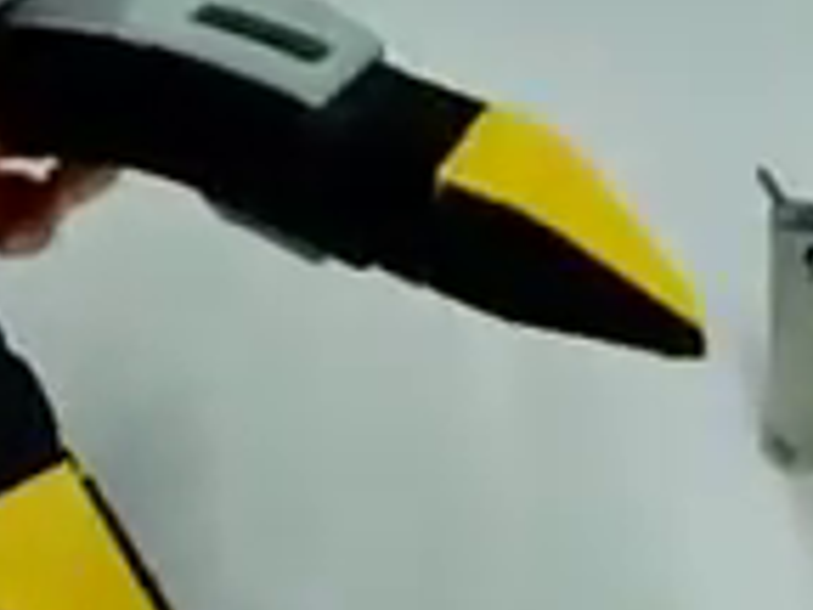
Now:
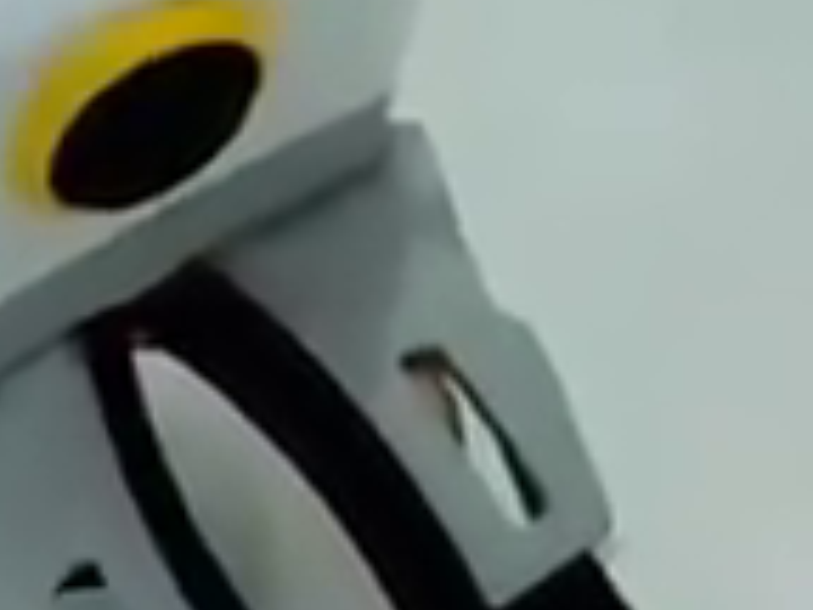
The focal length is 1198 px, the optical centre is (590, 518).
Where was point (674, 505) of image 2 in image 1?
[578, 479]
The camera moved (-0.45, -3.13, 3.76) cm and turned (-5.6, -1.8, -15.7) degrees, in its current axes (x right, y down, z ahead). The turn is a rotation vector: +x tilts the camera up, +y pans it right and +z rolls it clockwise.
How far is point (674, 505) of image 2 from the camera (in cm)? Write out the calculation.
In image 1: (578, 479)
Lens distortion: small
Without the rotation = (578, 479) rotated by (5.6, 1.8, 15.7) degrees = (642, 366)
Disparity in y = 366 - 505 = -139 px
Pixels from centre = 366 - 518 = -152 px
Depth = (focal length * move down - pixels from centre * move ahead) / disparity = (1198 * (-3.13) - (-152) * 3.76) / (-139) = (-3749.74 - (-571.52)) / (-139) = -3178.22 / (-139) = 22.9 cm
